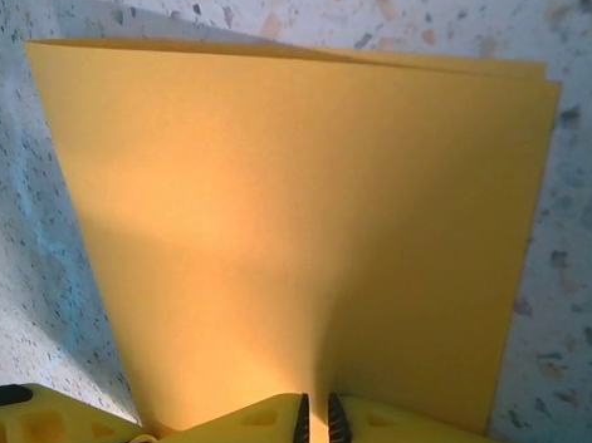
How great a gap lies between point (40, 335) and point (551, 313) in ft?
0.62

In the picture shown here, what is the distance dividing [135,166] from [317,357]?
51mm

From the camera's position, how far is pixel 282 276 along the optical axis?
85 mm

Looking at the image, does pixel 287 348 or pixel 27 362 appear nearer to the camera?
pixel 287 348

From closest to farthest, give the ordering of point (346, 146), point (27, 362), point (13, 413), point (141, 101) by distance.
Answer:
point (346, 146), point (141, 101), point (13, 413), point (27, 362)

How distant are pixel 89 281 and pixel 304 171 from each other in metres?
0.10

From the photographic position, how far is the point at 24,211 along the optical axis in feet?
0.52

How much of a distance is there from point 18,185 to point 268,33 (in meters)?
0.12

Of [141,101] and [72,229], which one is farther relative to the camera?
[72,229]

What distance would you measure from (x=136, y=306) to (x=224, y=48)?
71 mm

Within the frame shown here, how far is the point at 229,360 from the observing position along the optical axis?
0.11 metres

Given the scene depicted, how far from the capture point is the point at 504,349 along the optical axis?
6.5 centimetres

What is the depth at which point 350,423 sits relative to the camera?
0.07m

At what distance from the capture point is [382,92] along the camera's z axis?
62 millimetres

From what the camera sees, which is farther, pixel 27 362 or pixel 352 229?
pixel 27 362

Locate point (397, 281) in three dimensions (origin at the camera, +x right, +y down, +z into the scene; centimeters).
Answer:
(1.5, 0.9, 7.1)

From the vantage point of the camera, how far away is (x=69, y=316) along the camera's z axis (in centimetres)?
16.5

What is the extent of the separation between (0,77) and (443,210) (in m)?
0.13

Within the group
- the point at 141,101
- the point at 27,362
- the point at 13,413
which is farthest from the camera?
the point at 27,362

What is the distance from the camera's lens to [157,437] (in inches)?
5.76

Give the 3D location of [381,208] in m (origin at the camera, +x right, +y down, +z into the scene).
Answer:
(0.012, -0.002, 0.068)

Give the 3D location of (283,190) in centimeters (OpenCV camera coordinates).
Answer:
(-0.2, -0.5, 7.7)

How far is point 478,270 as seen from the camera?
6.3 centimetres
